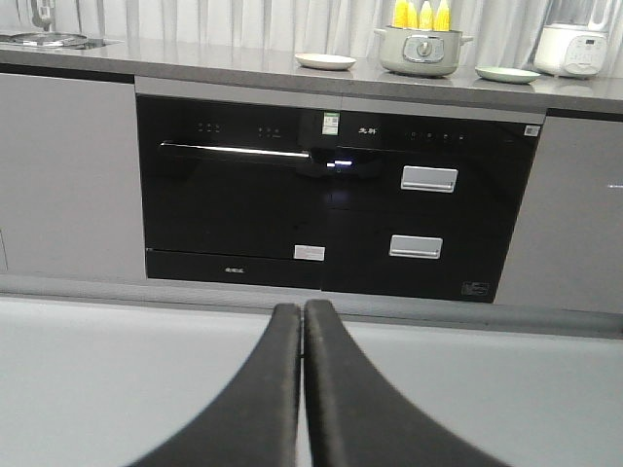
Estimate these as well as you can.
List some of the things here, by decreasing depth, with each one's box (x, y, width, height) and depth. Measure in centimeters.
white rice cooker: [534, 24, 73, 53], 171.7 cm
yellow bottle: [407, 2, 11, 27], 155.9 cm
metal sink: [0, 32, 108, 18], 155.4 cm
yellow bottle: [434, 0, 17, 31], 152.1 cm
black built-in oven: [137, 95, 401, 207], 150.7 cm
white plate: [475, 66, 65, 18], 148.4 cm
white plate: [295, 54, 61, 16], 146.0 cm
silver cooking pot: [374, 26, 99, 50], 142.7 cm

